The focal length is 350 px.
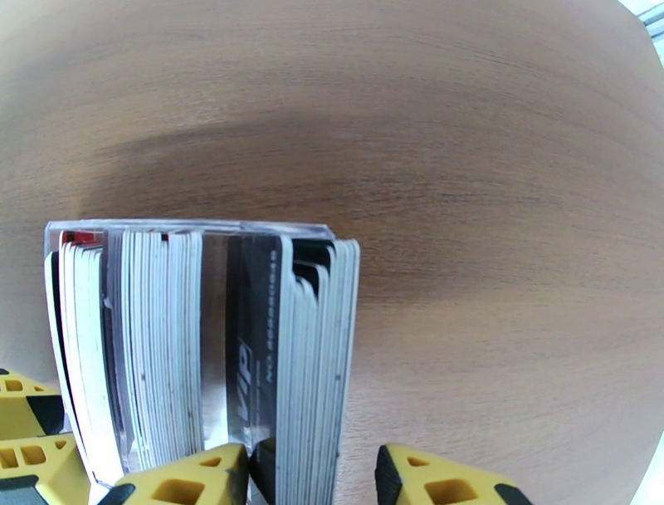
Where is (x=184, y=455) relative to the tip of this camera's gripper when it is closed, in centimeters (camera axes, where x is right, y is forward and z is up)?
(-4.4, -0.3, -0.4)

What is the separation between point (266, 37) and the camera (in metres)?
0.136

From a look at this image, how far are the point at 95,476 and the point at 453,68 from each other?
241 mm

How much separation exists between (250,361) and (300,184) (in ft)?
0.272

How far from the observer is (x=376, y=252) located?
149mm

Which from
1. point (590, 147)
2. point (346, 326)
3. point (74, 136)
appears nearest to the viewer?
point (346, 326)

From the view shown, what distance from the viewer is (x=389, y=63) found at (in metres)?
0.142

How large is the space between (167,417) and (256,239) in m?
0.056

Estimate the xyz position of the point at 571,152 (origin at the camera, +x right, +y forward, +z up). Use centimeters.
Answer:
(14.3, 15.4, 7.2)

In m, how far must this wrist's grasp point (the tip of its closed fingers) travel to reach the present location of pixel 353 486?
0.097

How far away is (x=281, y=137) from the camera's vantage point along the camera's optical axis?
0.141 m

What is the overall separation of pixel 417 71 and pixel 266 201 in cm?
9.7

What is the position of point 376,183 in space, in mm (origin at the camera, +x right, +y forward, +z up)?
(22, 147, 39)

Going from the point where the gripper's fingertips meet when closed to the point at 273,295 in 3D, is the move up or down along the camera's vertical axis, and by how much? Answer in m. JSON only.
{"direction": "up", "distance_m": 0.045}

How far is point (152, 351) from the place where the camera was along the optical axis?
0.082m

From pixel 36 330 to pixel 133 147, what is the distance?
115 mm

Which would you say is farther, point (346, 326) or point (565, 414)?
point (565, 414)

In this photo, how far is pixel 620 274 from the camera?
0.164 meters

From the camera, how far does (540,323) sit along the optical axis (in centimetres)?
16.0

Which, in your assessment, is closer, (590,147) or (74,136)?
(74,136)

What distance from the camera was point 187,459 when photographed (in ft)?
0.237

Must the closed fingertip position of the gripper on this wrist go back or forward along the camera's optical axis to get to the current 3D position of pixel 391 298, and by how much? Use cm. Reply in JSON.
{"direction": "forward", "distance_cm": 6.2}

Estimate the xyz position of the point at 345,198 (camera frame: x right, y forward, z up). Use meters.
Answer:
(0.008, 0.146, 0.032)

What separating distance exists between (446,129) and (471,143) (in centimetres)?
1.4

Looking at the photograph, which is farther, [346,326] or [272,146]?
[272,146]

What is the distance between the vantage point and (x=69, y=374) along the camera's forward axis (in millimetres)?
87

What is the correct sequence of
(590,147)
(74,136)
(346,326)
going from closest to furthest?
1. (346,326)
2. (74,136)
3. (590,147)
